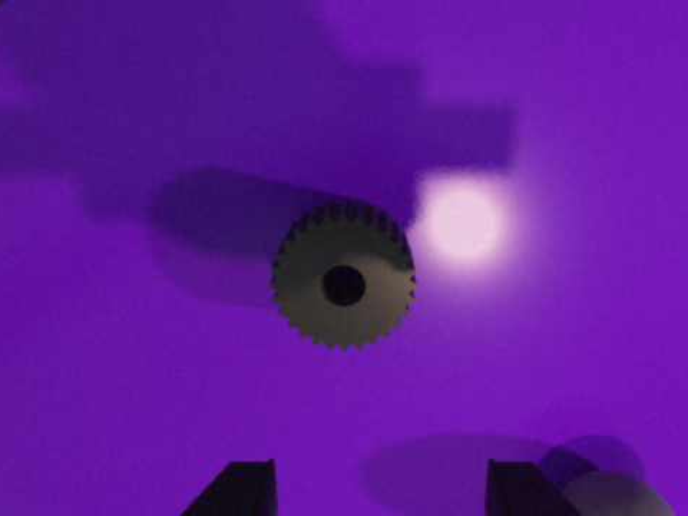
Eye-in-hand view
[request] What is the direct line distance between point 450,324 and point 469,182, in inches? Leave out the unit.
[reply] 1.9
[request] please estimate depth for the gear at 333,297
Answer in inches. Leave out the unit.
[reply] 6.7
[request] How far from the gear at 333,297 is point 596,333, in inches? Leave out the unit.
[reply] 3.7
[request] Relative to the camera, is point 6,510 nearer than point 596,333? True or false?
[reply] False
[request] quick q: point 23,436 under 6 inches from the cam? True or false?
[reply] False
[request] distance camera point 528,63
Answer in inches. Leave out the unit.
[reply] 6.3
[request] Point 469,182 — depth, in inches? Leave out the unit.
[reply] 6.8
[request] Tell me if point 450,324 is beyond 4 inches from the camera. True or false?
[reply] True
